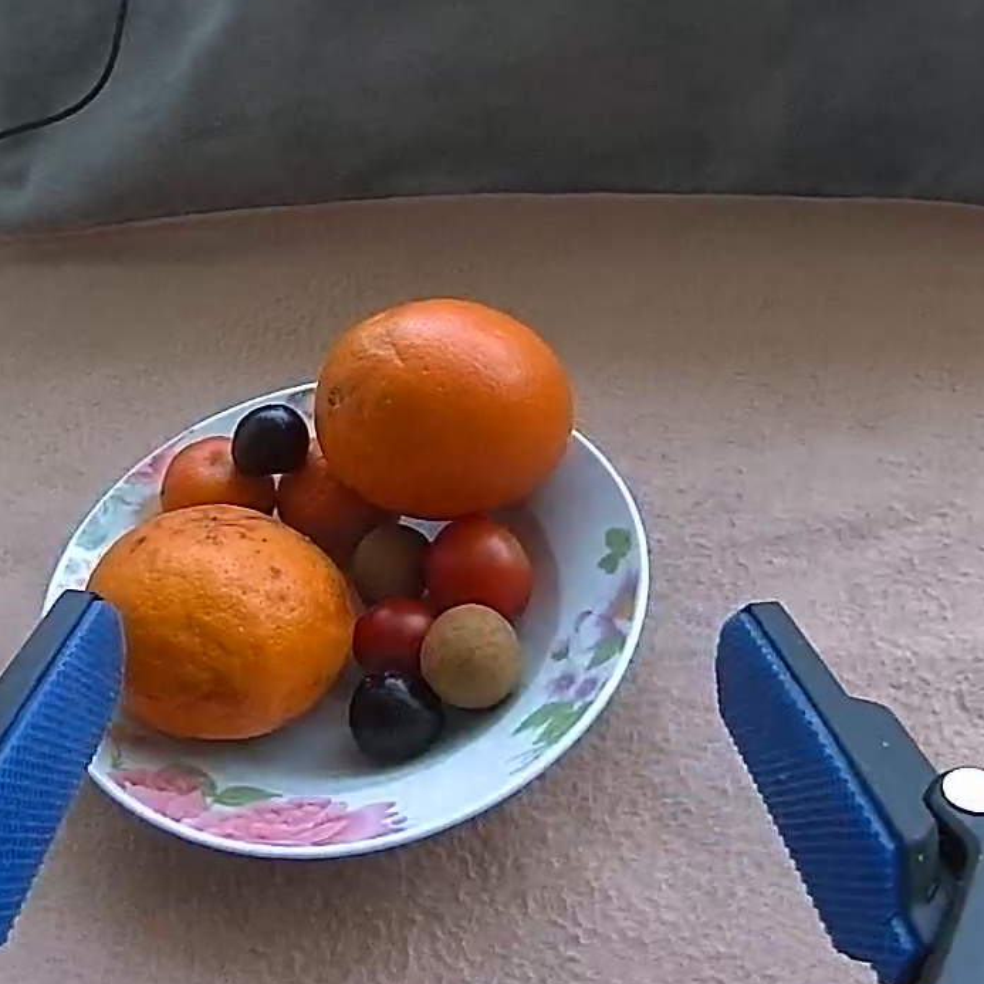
What's the longan at column 469, row 658's width?

2.7 cm.

What distance is the longan at column 469, row 658 from the camera at?

21.9 cm.

Checking: how far is the white floral plate at column 594, row 615 from my camera right now?

22.6 cm.

